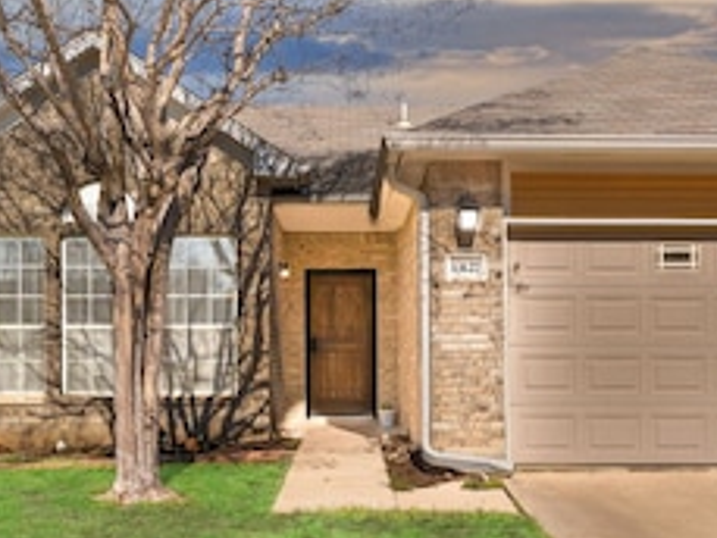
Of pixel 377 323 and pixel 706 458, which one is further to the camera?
pixel 377 323

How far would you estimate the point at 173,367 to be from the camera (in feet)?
37.4

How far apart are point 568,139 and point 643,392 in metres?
2.65

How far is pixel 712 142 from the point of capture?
29.3 ft

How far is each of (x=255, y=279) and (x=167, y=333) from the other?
1245 millimetres

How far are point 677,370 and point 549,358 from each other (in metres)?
1.32

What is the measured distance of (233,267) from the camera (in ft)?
37.8

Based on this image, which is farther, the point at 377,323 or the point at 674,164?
the point at 377,323

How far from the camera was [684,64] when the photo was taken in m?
11.9

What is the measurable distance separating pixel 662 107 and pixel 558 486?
422 centimetres

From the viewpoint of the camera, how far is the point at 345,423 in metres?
13.9

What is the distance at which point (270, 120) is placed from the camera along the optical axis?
52.4 feet

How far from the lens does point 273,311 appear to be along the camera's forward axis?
1187 centimetres

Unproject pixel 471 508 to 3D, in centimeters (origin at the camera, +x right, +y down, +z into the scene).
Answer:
(90, 192, 729)

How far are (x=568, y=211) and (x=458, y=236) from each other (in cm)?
120

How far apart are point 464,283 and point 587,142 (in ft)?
5.72

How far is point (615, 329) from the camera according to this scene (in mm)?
9454

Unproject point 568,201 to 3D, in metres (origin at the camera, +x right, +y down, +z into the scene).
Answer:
(2.12, -0.64, 9.55)

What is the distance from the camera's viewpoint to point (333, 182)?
43.0 feet

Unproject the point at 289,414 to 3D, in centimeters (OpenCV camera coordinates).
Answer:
(-102, 220, 1382)
